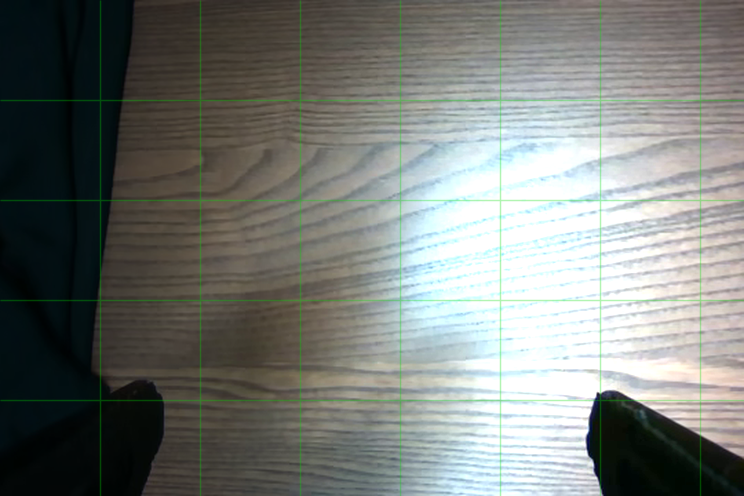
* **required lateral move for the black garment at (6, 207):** Left
